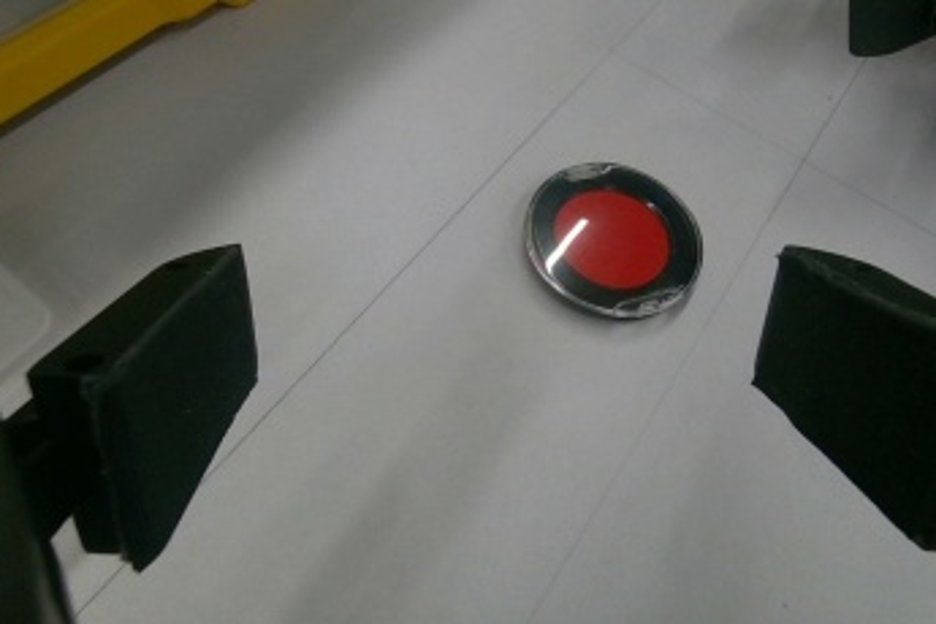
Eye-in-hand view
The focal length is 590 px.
Would the red disc go between two walls 1.8 cm apart? No
